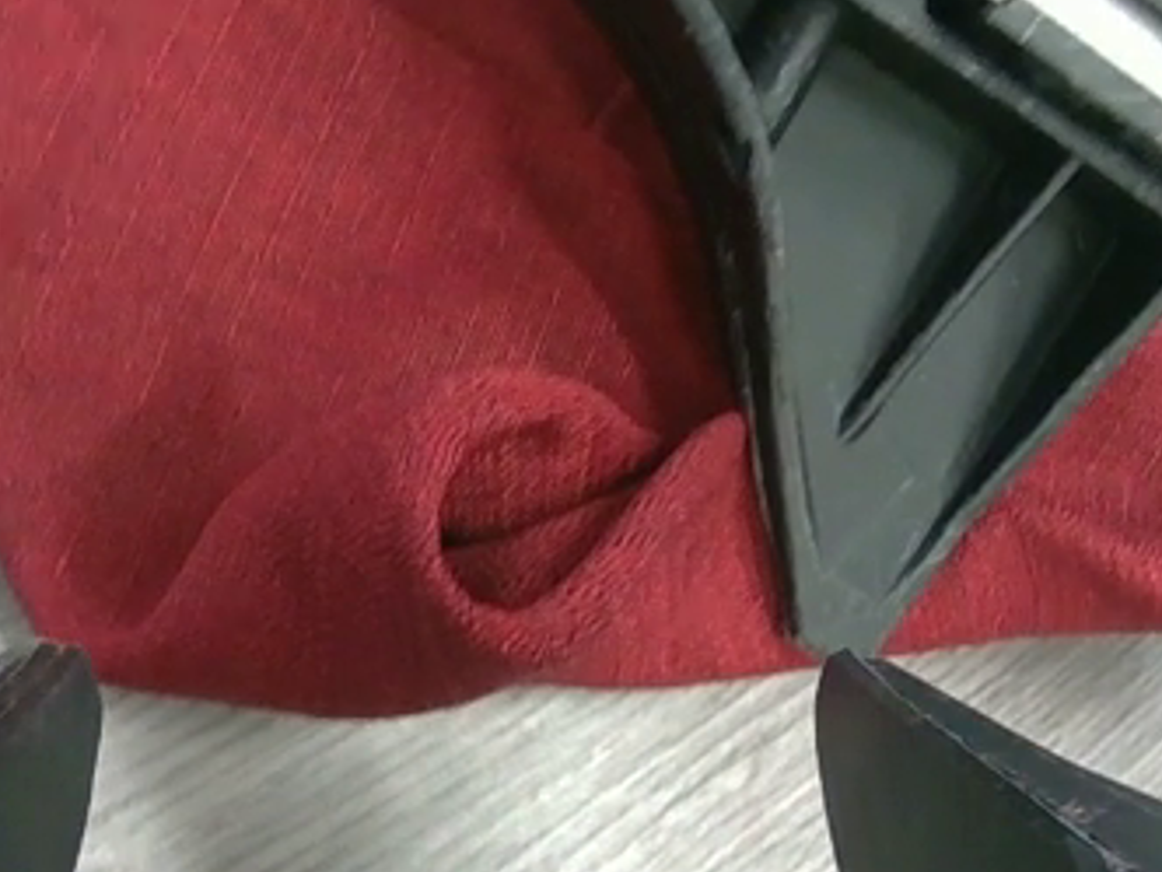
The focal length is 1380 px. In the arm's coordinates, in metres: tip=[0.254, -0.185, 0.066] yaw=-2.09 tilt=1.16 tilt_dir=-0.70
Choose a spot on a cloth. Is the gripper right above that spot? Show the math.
Cloth: at (292, 257)
Going straight down, the gripper lands at: (360, 724)
Error right in the picture: about -0.007 m
Error up in the picture: about 0.072 m
Picture right, in the arm's axes = (cos(yaw), sin(yaw)) = (cos(-2.09), sin(-2.09)) = (-0.496, -0.868)
Picture up, in the arm's axes = (-sin(yaw), cos(yaw)) = (0.868, -0.496)
Move = error right * picture right + error up * picture up = -0.007 * (-0.496, -0.868) + 0.072 * (0.868, -0.496) = (0.066, -0.030) m
Target = tip + move = (0.254, -0.185) + (0.066, -0.030) = (0.320, -0.215) m
Length of the move = sqrt(0.066^2 + (-0.030)^2) = 0.072 m
Lined up (within 0.02 m)? 0.072 >= 0.02, so no
